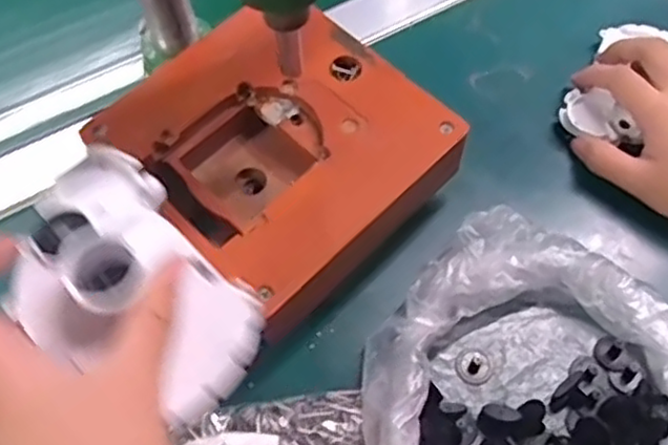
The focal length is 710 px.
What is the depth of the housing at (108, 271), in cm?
26.4
